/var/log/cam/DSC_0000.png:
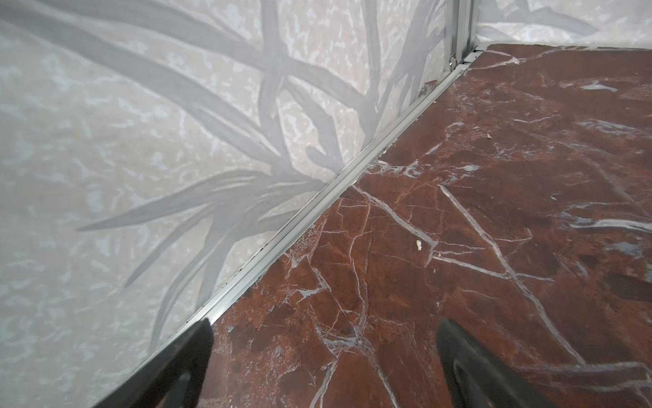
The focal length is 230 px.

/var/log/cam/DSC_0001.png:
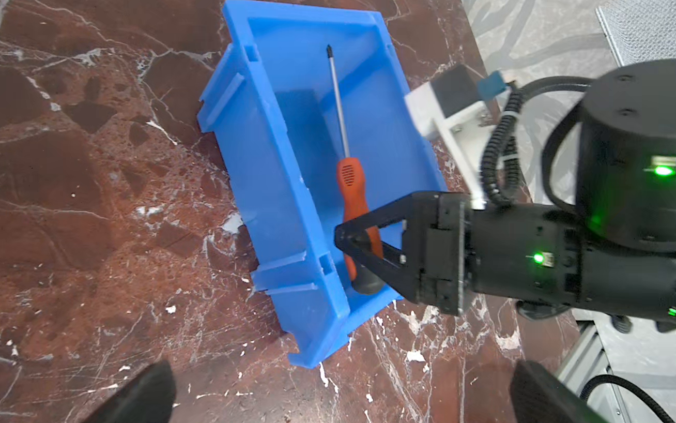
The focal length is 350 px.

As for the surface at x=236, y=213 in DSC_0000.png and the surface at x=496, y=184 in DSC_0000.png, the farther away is the surface at x=236, y=213 in DSC_0000.png.
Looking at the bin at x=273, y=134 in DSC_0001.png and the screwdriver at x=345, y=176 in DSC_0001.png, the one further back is the screwdriver.
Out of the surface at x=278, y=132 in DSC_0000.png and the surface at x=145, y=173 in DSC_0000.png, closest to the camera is the surface at x=145, y=173 in DSC_0000.png.
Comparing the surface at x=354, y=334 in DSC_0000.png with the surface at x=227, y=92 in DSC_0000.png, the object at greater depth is the surface at x=227, y=92 in DSC_0000.png.
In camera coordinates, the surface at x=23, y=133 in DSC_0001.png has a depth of 234 millimetres.
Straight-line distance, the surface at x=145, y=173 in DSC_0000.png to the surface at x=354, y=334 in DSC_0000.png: 220 millimetres.
